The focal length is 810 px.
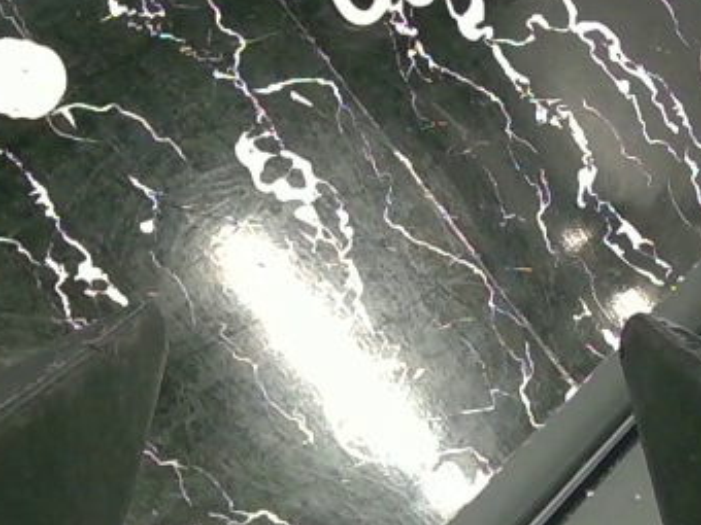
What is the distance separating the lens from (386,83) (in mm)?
386

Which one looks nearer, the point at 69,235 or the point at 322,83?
the point at 69,235

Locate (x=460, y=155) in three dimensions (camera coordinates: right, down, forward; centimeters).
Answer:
(5.5, -5.3, 39.5)

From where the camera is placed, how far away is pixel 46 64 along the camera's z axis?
0.329 m

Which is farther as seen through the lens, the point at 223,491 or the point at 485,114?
the point at 485,114

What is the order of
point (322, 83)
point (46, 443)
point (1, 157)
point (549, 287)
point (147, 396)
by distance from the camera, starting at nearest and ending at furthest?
point (46, 443)
point (147, 396)
point (1, 157)
point (322, 83)
point (549, 287)

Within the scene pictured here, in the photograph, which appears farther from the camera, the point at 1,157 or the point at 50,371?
the point at 1,157

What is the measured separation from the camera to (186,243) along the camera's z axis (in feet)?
1.179

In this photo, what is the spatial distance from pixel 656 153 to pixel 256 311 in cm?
23.1

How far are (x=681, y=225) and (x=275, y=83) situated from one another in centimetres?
23.1

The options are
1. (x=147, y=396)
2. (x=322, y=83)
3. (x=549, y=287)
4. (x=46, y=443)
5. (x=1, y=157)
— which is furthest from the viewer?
(x=549, y=287)

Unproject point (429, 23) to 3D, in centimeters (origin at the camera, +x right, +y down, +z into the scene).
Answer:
(4.0, -11.9, 39.4)

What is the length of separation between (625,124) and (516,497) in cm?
20.3

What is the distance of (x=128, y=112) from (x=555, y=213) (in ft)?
0.697

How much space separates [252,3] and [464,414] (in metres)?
0.220

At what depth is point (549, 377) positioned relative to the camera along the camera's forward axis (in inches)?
15.86

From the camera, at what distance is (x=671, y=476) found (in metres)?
0.124

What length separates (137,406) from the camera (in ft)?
0.462

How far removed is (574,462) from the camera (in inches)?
16.07

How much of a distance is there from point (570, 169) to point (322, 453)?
0.621ft

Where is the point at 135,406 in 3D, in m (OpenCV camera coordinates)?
(-0.036, 0.024, 0.140)

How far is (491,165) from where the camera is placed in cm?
39.9

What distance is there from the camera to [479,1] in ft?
1.315
